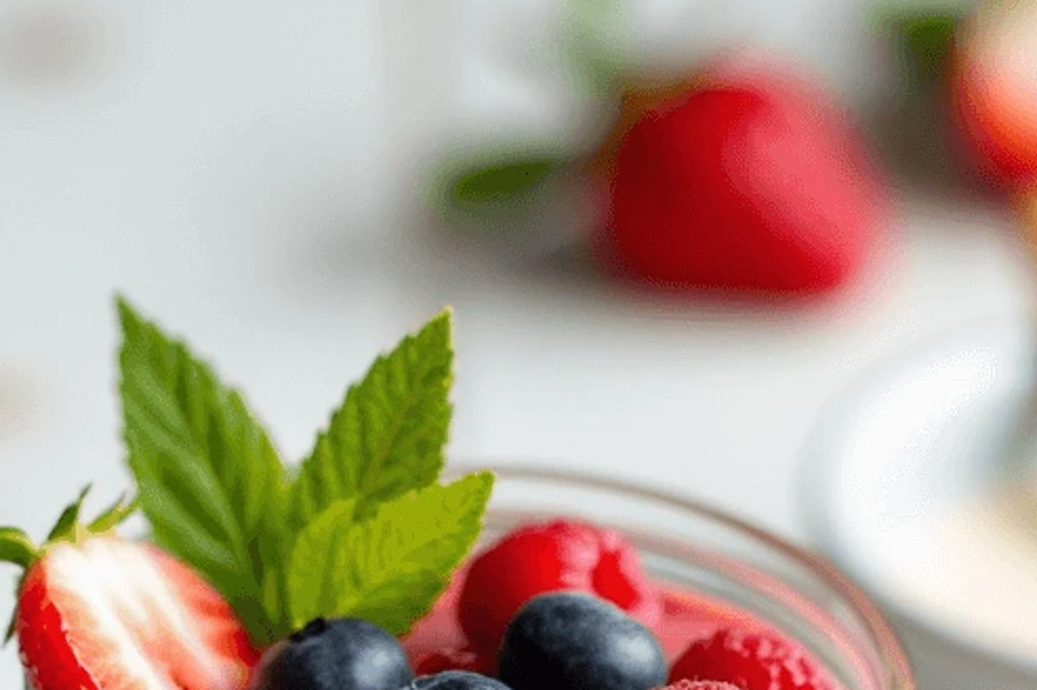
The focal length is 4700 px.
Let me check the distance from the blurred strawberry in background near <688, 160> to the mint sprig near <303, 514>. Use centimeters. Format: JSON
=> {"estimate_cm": 23}
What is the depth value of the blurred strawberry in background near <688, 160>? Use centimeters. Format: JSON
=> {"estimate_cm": 57}
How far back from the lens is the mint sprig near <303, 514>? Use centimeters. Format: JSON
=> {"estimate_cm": 35}
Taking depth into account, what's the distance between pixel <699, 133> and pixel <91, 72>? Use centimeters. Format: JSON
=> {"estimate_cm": 10}
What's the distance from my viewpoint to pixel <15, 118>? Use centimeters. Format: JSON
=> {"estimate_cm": 61}
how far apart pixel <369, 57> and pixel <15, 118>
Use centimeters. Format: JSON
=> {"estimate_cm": 5}
